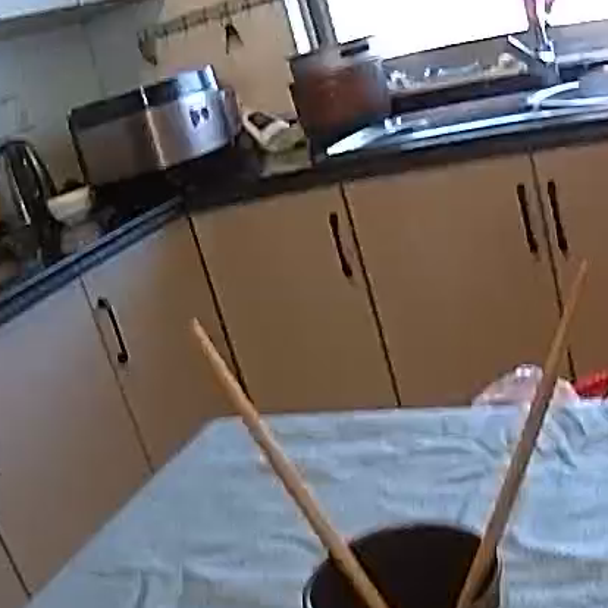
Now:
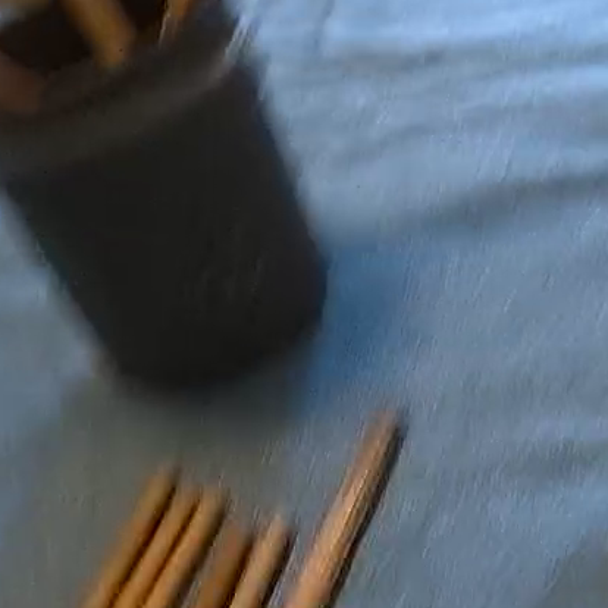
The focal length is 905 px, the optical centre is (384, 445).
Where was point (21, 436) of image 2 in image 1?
out of view
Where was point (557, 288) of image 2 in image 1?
out of view
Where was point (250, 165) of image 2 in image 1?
out of view
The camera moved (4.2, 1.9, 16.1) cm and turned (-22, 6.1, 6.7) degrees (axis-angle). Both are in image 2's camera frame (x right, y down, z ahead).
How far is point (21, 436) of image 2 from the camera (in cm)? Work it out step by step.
Match in image 1: out of view, so can't triangulate
Depth by eye ≈ 25.8 cm
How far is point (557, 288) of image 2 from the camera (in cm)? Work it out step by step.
Match in image 1: out of view, so can't triangulate
Depth by eye ≈ 23.9 cm
